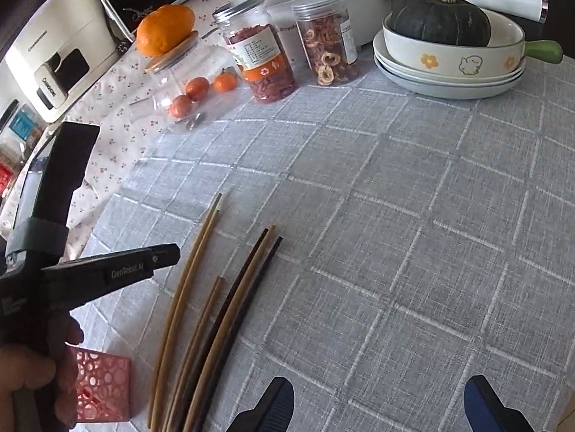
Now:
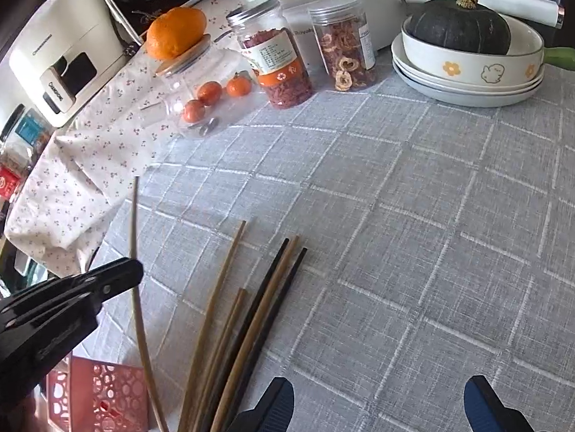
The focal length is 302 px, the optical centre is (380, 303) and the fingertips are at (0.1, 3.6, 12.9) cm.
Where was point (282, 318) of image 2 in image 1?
[257, 305]
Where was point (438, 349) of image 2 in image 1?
[408, 336]
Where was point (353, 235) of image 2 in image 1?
[327, 224]
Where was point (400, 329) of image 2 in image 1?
[370, 315]
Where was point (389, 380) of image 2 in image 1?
[359, 367]
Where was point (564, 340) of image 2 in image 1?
[540, 328]
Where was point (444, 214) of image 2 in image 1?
[418, 203]
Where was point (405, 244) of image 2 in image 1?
[378, 231]
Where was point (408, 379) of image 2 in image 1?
[378, 366]
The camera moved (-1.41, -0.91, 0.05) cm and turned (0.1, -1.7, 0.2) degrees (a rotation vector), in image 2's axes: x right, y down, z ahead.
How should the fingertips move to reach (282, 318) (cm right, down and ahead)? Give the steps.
Match in image 1: (257, 305)
Lens distortion: too large to triangulate
Estimated depth ~ 22.4 cm
Right of the camera ~ -7.5 cm
Down from the camera ~ 1.1 cm
Offset = (right, down, depth) - fingertips = (-7.5, 1.1, 22.4) - (0.1, 3.6, 12.9) = (-7.6, -2.5, 9.5) cm
Would the fingertips close on that exact spot? no
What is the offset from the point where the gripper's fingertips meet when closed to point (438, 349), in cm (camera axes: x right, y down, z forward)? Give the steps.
Match in image 1: (408, 336)
Lens distortion: small
Without the rotation = (408, 336) rotated by (-0.1, 1.7, -0.2) degrees = (417, 337)
Disparity in x = 417 - 438 = -21 px
Pixels from centre = 417 - 380 = 37 px
Depth = (focal length * move right - pixels from centre * move ahead) / disparity = (302 * (-1.41) - 37 * 0.05) / (-21) = (-425.82 - 1.85) / (-21) = -427.67 / (-21) = 20.4 cm
Right of the camera = (x - centre x) * depth / focal length = (438 - 380) * 20.4 / 302 = 3.9 cm
Down from the camera = (y - centre y) * depth / focal length = (349 - 303) * 20.4 / 302 = 3.1 cm
Offset = (right, down, depth) - fingertips = (3.9, 3.1, 20.4) - (0.1, 3.6, 12.9) = (3.8, -0.5, 7.5) cm
Would the fingertips close on that exact spot? no
